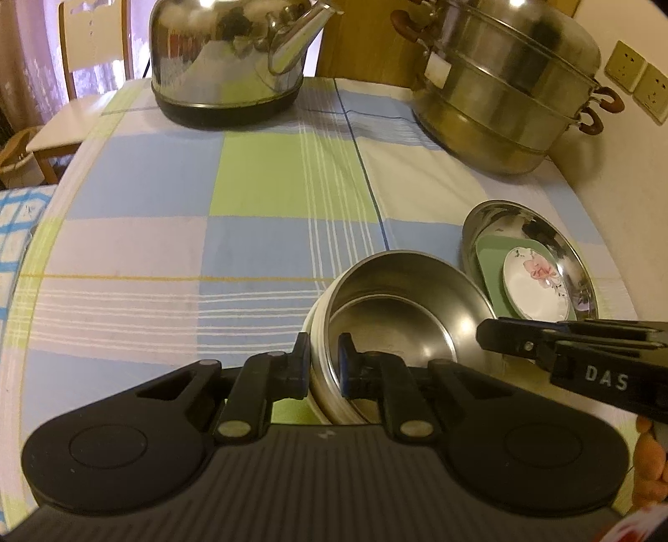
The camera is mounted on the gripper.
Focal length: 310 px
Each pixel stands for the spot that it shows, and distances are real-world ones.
line length the spot at (305, 420) to the spot at (203, 35): 38.5 cm.
the spot at (144, 317) range from camera: 21.8 cm.
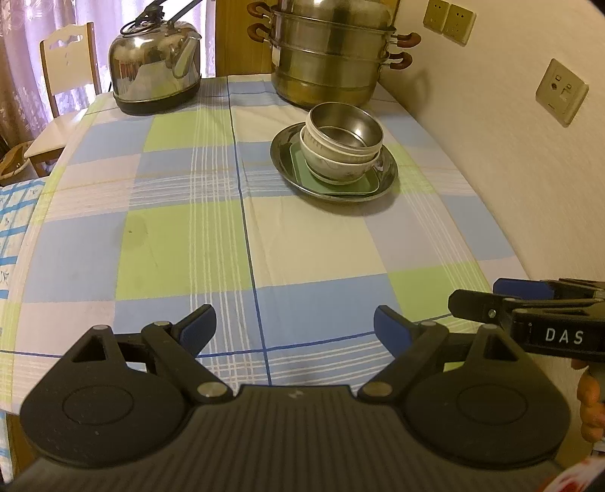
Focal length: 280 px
line length the spot at (296, 326) to the spot at (361, 281): 10.1 cm.
the spot at (265, 270) range from camera: 33.9 cm.
